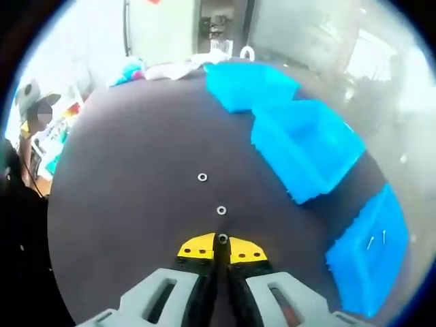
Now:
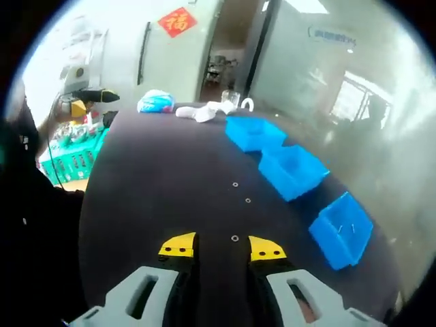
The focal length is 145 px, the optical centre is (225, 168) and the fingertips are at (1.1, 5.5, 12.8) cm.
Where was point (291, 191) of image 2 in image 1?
[307, 185]
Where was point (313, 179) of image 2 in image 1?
[344, 165]
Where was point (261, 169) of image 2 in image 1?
[256, 142]
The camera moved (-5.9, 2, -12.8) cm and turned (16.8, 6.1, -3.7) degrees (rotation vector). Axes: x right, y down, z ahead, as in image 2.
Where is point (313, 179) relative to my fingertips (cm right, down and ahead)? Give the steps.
Match in image 1: (344, 165)
Lens distortion: noticeable, but triangulation still works here
Without the rotation = (344, 165) rotated by (-16.8, -6.1, 3.7) degrees = (323, 214)
Disparity in y = 214 - 179 = 35 px
Pixels from centre = 214 - 168 = 46 px
Depth = (focal length * move down - pixels from centre * move ahead) / disparity = (145 * 2 - 46 * (-12.8)) / 35 = (290 - (-588.8)) / 35 = 878.8 / 35 = 25.1 cm
Right of the camera: about 17.6 cm
Down from the camera: about 2.3 cm
Offset = (right, down, depth) - fingertips = (17.6, 2.3, 25.1) - (1.1, 5.5, 12.8) = (16.5, -3.2, 12.3) cm
Between the fingers? no
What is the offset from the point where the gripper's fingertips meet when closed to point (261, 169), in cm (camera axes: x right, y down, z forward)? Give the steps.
Match in image 1: (256, 142)
Lens distortion: small
Without the rotation = (256, 142) rotated by (-16.8, -6.1, 3.7) degrees = (240, 186)
Disparity in x = 240 - 261 = -21 px
Pixels from centre = 240 - 225 = 15 px
Depth = (focal length * move right - pixels from centre * move ahead) / disparity = (145 * (-5.9) - 15 * (-12.8)) / (-21) = (-855.5 - (-192)) / (-21) = -663.5 / (-21) = 31.6 cm
Right of the camera: about 8.0 cm
Down from the camera: about 0.3 cm
Offset = (right, down, depth) - fingertips = (8.0, 0.3, 31.6) - (1.1, 5.5, 12.8) = (6.9, -5.2, 18.8) cm
Between the fingers? no
